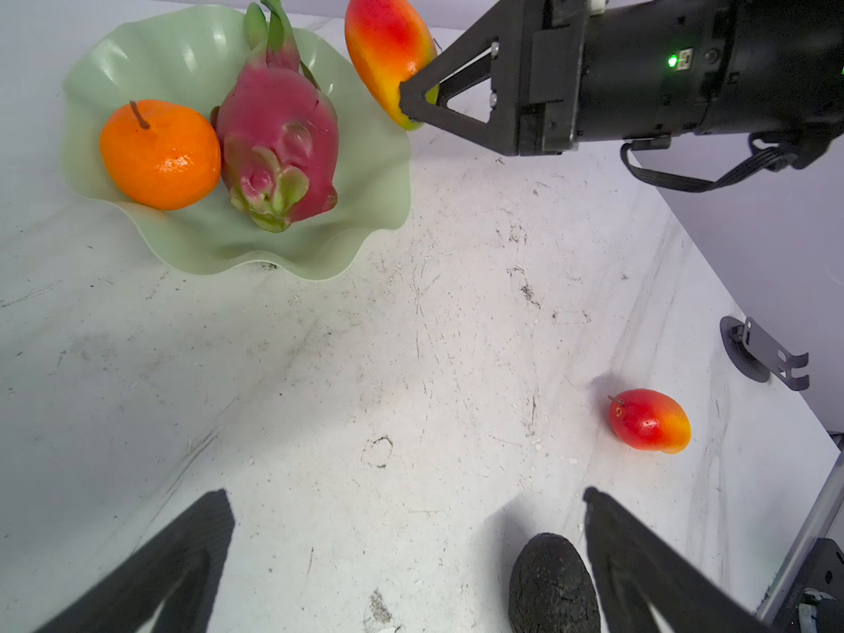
- Would the fruit bowl at pixel (174,58) be cut away before the middle if you cropped the photo bit by bit from its right side?
= no
- Should someone who says the orange at pixel (160,150) appears left of the gripper in the wrist camera view be corrected?
= no
